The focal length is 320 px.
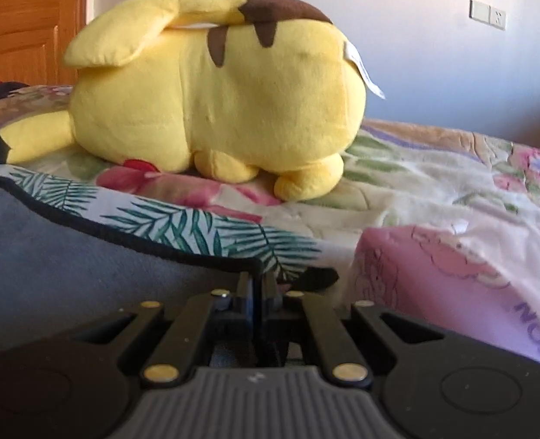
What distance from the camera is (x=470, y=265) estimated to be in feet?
0.420

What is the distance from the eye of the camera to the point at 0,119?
438 millimetres

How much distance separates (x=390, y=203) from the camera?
0.331m

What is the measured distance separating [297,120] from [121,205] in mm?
180

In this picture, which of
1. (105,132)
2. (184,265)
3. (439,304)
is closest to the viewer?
(439,304)

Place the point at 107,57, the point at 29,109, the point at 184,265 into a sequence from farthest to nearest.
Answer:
the point at 29,109 > the point at 107,57 > the point at 184,265

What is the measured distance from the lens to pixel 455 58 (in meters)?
1.002

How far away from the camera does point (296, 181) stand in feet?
1.111

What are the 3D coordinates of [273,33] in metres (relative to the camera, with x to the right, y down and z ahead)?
(0.005, -0.193, 0.294)

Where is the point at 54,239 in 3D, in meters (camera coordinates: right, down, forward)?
(-0.157, 0.016, 0.197)

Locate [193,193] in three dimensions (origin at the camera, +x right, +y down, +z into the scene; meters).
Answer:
(-0.077, -0.026, 0.315)

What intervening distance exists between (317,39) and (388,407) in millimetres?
324

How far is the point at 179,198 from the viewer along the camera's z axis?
307 mm

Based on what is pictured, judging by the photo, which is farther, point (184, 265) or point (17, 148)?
point (17, 148)

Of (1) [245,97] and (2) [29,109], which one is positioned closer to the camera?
(1) [245,97]

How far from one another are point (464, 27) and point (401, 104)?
1.452ft

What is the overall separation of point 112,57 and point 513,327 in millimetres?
395

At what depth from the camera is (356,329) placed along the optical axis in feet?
0.270

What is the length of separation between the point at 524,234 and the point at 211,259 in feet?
0.569

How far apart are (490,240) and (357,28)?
1.220m

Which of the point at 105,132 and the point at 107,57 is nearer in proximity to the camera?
the point at 107,57

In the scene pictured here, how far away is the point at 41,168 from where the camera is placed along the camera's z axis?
315 mm

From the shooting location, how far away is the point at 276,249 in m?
0.228
